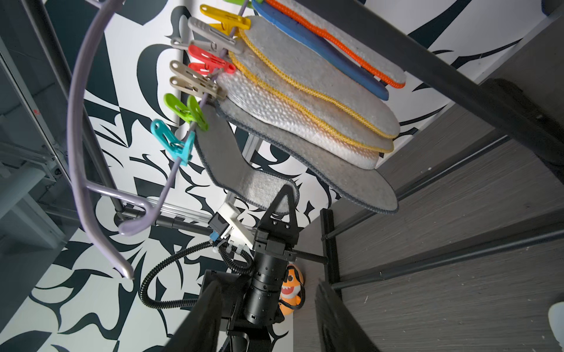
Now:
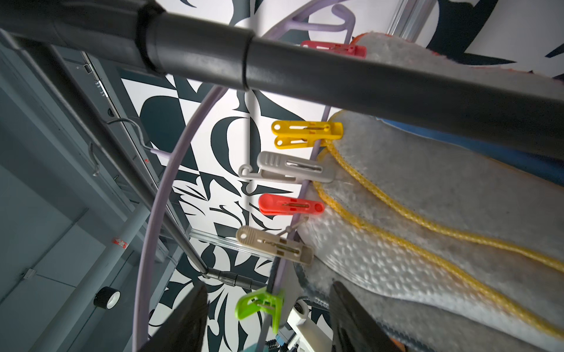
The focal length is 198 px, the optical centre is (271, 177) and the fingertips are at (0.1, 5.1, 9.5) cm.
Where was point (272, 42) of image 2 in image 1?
out of view
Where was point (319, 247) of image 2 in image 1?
[230, 91]
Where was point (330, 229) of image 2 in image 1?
[238, 83]
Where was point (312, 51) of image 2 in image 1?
out of view
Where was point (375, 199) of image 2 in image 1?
[266, 67]
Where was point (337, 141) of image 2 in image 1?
[246, 30]
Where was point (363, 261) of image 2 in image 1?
[257, 103]
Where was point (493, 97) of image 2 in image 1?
out of view
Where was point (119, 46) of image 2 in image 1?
out of view
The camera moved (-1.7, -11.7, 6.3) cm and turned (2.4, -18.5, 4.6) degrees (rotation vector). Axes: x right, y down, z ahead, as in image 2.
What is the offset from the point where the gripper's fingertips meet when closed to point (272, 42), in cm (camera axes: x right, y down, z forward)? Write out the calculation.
In image 1: out of view, so can't triangulate
Depth by eye ≈ 9.1 cm
Right of the camera ≈ 0.0 cm
Down from the camera ≈ -5.8 cm
From the fingertips = (right, down, depth) - fingertips = (0.0, -5.8, 9.1) - (0.1, 5.1, 9.5) = (-0.1, -10.9, -0.4) cm
Would the fingertips close on that exact spot? no
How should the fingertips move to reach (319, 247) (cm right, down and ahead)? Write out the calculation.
In image 1: (230, 91)
Lens distortion: small, but non-square pixels can throw off triangulation
Depth by eye ≈ 14.1 cm
Right of the camera ≈ 3.4 cm
Down from the camera ≈ 4.7 cm
From the fingertips = (right, down, depth) - fingertips = (3.4, 4.7, 14.1) - (0.1, 5.1, 9.5) = (3.3, -0.4, 4.6) cm
Would the fingertips close on that exact spot? no
